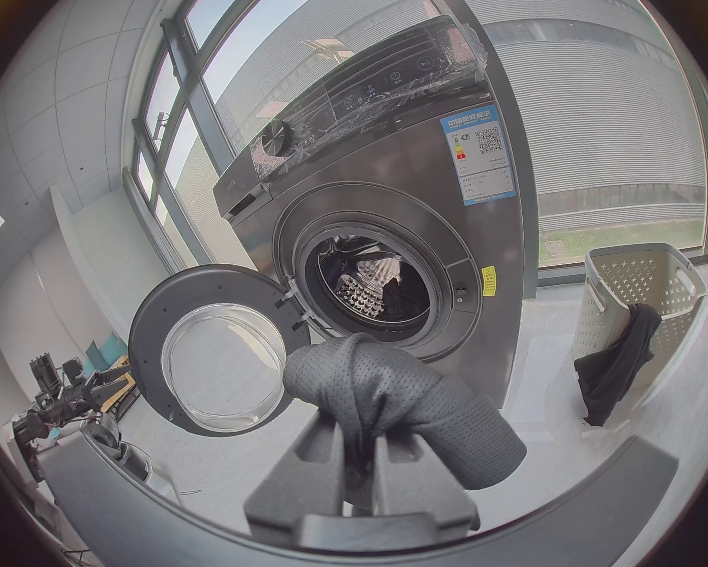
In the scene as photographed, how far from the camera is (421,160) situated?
0.21 metres

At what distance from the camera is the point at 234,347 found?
0.40 meters

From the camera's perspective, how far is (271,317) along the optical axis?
0.46 meters

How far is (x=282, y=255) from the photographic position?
0.45 m

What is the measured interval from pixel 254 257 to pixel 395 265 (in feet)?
1.44

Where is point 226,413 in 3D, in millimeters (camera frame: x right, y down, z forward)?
(-316, 325, 390)

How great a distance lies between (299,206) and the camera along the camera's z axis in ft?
1.11

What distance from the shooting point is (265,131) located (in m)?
0.26

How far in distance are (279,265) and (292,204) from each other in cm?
18.4

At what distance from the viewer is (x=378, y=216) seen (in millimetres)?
295

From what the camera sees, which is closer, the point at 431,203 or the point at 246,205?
the point at 431,203

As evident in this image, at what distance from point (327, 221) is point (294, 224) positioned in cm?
7.7

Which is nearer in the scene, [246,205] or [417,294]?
[246,205]

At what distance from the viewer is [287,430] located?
68.5cm

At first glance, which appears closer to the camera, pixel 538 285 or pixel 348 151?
pixel 348 151

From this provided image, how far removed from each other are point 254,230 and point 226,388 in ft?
1.25

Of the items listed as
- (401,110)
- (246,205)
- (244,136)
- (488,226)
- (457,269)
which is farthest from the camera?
(244,136)

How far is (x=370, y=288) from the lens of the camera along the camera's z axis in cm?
71.7

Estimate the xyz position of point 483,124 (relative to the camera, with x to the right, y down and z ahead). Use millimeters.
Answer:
(144, -175, 159)

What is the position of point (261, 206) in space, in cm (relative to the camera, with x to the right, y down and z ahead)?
(-19.0, -15.8, 37.2)

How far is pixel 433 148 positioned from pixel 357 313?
0.45 m

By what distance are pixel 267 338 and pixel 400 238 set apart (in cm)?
34.9

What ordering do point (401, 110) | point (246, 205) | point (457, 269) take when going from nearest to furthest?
point (401, 110) < point (457, 269) < point (246, 205)
